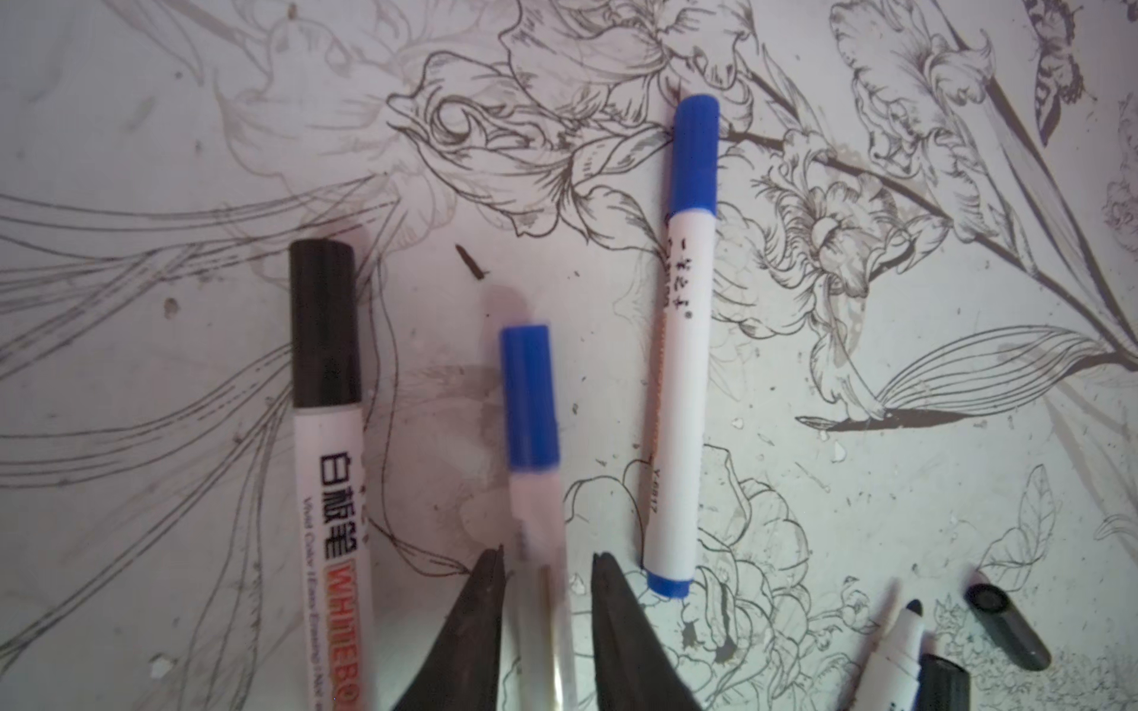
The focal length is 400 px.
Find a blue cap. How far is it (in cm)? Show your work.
Location: (697, 112)
Edges: (692, 209), (696, 95)
Apparent span = sqrt((696 - 692)^2 + (209 - 95)^2) = 114 px
Actual span ≈ 3.3 cm
Distance = focal length * actual span / apparent span = 400 * 3.3 / 114 = 11.6 cm
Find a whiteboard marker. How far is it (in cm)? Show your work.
Location: (689, 268)
Edges: (667, 596), (703, 95)
Apparent span = sqrt((703 - 667)^2 + (596 - 95)^2) = 502 px
Actual span ≈ 13.7 cm
Distance = focal length * actual span / apparent span = 400 * 13.7 / 502 = 10.9 cm
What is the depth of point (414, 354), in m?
0.103
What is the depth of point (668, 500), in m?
0.112
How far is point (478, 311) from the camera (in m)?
0.109
